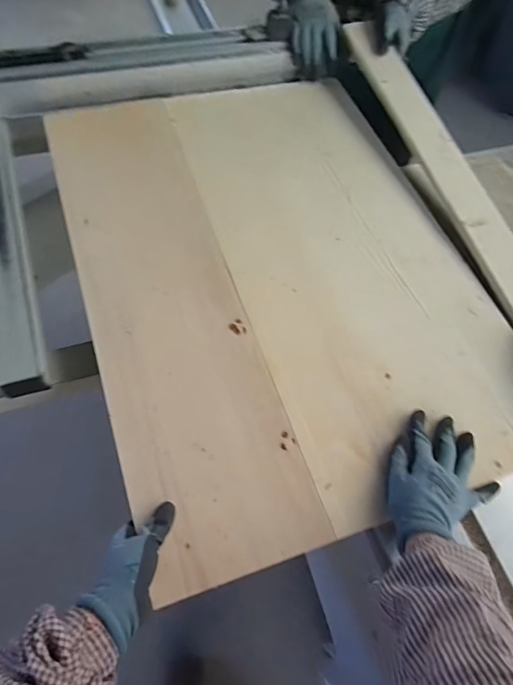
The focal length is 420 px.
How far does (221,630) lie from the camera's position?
1.015 m

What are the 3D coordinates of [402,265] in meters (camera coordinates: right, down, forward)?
(0.224, -0.112, 0.661)

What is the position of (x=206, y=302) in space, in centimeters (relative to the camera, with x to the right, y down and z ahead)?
(-7.2, -5.2, 59.9)

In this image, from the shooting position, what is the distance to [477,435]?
20.43 inches

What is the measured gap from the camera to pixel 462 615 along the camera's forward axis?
311mm

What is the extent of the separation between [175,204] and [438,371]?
0.470m

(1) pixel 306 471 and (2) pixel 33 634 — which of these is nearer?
(2) pixel 33 634

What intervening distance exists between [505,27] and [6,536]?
286.1 centimetres

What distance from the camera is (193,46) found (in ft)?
2.712

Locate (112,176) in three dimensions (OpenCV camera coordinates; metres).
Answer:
(-0.231, -0.259, 0.691)

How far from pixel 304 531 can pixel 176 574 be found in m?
0.147

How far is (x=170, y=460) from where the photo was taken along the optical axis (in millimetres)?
475

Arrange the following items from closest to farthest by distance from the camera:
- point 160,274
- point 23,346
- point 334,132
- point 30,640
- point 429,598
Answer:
point 30,640 < point 429,598 < point 23,346 < point 160,274 < point 334,132

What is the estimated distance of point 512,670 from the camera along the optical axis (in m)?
0.265

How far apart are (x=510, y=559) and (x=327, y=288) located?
16.31 inches

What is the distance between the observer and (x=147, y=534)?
0.403 metres

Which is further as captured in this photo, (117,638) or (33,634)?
(117,638)

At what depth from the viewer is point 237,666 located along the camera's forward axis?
99.6 cm

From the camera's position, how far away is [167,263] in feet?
2.071

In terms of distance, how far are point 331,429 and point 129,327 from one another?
30.2 cm

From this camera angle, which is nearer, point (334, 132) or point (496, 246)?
point (496, 246)

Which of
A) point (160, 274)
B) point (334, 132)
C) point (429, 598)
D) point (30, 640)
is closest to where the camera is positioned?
point (30, 640)

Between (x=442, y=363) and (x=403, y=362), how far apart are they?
5.4cm
